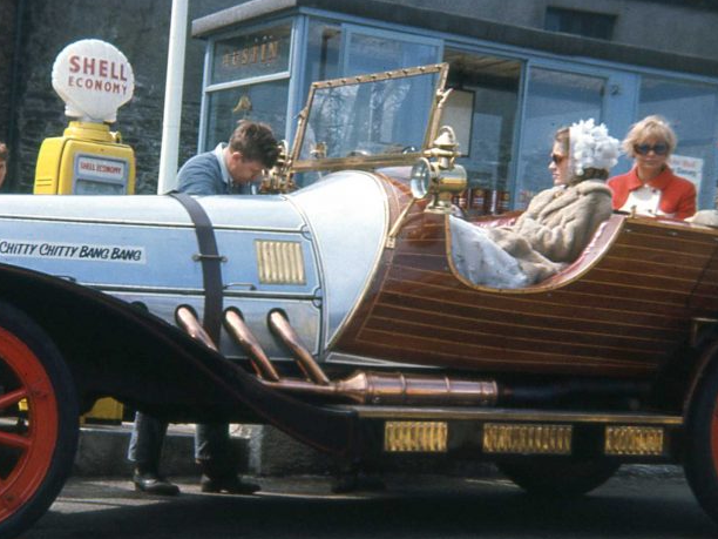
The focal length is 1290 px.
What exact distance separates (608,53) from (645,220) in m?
5.93

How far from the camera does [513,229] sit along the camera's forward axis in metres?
5.73

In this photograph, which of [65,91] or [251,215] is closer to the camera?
[251,215]

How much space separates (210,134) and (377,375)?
18.3ft

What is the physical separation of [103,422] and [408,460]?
160cm

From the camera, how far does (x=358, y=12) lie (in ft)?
31.2

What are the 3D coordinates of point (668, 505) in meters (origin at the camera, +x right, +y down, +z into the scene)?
(1.57, 1.20, 6.65)

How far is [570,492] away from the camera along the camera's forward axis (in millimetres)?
6613

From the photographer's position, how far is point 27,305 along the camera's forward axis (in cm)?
436

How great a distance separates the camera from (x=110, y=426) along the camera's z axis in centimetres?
632

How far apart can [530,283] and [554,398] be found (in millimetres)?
500

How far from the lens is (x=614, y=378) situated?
5.66 metres

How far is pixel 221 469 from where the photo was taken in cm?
611

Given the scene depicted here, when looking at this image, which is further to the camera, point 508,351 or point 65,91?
point 65,91

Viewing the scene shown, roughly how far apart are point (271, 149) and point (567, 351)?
1.67 m

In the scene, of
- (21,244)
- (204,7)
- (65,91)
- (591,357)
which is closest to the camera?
(21,244)

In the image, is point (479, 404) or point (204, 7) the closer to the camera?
point (479, 404)

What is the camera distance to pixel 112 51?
8370 mm

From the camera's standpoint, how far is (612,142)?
576 cm

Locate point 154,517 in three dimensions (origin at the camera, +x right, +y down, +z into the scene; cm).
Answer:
(-85, 103, 529)

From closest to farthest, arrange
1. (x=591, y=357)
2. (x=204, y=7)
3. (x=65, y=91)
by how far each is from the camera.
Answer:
(x=591, y=357) → (x=65, y=91) → (x=204, y=7)

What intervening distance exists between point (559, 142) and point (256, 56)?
4360 mm

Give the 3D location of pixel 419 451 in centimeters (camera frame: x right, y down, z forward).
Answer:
(23, 68, 485)
